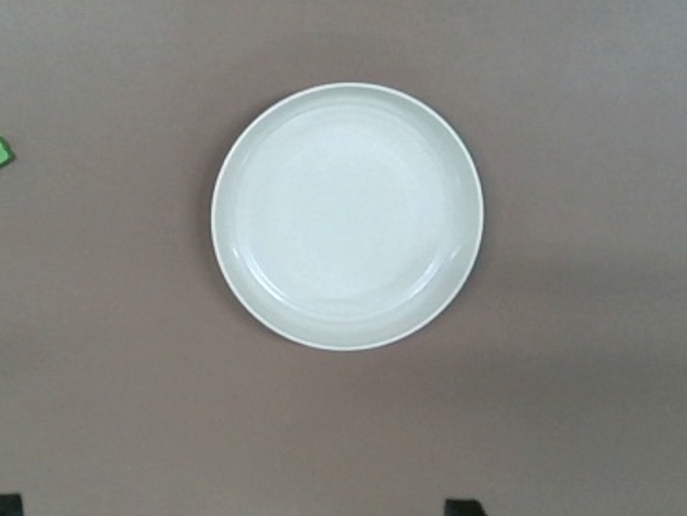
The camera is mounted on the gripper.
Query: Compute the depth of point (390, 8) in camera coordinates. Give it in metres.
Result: The distance between the lens and point (390, 8) is 0.51 m.
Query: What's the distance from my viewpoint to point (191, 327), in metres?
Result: Along the camera's viewing axis, point (191, 327) is 0.55 m out.
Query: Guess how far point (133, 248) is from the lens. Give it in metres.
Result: Point (133, 248) has a depth from the camera of 0.54 m.
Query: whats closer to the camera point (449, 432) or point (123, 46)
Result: Comparing point (449, 432) and point (123, 46), the smaller distance from the camera belongs to point (123, 46).
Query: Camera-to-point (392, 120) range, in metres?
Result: In camera coordinates, point (392, 120) has a depth of 0.52 m.
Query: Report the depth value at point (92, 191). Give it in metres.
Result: Point (92, 191) is at a depth of 0.52 m.
